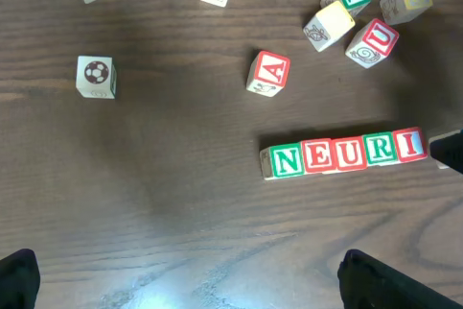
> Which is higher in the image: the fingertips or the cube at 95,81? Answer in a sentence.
The cube at 95,81 is higher in the image.
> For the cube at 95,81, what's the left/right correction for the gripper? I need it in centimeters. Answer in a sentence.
Centering the tool tip on the cube at 95,81 calls for a sideways translation of 8.0 cm to the left.
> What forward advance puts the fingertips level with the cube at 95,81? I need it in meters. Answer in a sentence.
The forward distance from the fingertips along the gripper's axis to the cube at 95,81 is 0.207 m.
